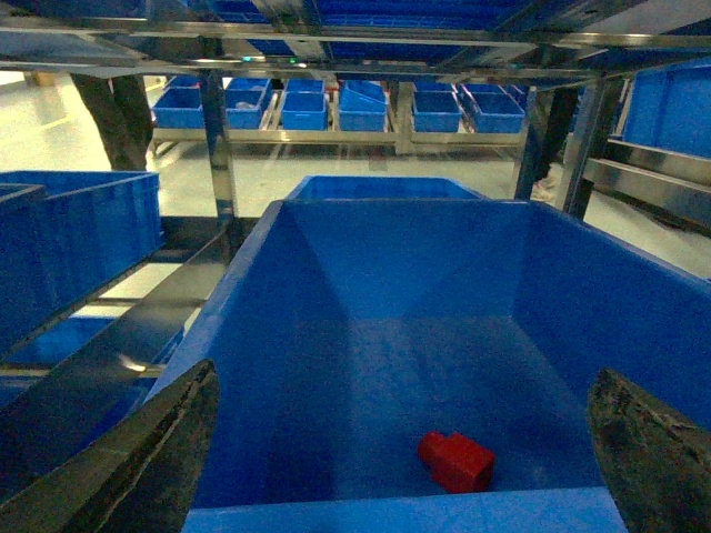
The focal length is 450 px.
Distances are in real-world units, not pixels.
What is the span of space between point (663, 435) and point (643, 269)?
346 millimetres

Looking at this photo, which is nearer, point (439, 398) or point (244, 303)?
point (244, 303)

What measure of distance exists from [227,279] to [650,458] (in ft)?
0.921

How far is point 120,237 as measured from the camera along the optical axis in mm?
827

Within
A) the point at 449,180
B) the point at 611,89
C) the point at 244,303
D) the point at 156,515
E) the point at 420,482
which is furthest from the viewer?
the point at 449,180

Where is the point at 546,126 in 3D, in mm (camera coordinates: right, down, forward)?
(380, -307, 900)

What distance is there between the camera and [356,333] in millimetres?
585

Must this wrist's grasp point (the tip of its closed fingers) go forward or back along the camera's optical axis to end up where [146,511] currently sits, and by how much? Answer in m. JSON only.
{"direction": "back", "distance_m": 0.027}

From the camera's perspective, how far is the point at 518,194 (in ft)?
3.166

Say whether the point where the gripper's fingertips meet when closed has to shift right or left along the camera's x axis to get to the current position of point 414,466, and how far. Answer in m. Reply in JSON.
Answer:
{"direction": "right", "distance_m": 0.039}

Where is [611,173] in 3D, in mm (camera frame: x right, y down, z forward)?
(468, -191, 817)

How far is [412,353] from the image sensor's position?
54.3 cm

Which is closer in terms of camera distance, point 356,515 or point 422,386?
point 356,515

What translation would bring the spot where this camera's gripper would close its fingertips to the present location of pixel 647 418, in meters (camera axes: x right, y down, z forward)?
(0.044, 0.003, -0.021)

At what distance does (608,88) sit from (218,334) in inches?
34.01

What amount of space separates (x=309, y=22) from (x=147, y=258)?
2.370 feet

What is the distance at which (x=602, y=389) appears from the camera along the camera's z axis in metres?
0.095

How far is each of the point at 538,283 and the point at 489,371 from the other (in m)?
0.134

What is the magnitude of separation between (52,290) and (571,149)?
933 millimetres

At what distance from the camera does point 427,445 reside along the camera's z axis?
363 mm

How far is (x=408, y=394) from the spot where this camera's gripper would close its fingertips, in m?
0.388

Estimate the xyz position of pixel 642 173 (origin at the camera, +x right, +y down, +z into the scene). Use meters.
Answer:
(0.476, -0.173, 0.740)

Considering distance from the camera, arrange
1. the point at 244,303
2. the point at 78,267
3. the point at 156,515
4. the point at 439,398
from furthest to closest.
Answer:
the point at 78,267
the point at 439,398
the point at 244,303
the point at 156,515

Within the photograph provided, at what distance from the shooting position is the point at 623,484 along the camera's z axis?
88mm

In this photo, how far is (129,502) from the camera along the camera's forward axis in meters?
0.070

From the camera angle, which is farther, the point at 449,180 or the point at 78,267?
the point at 449,180

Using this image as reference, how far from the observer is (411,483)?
36.5 centimetres
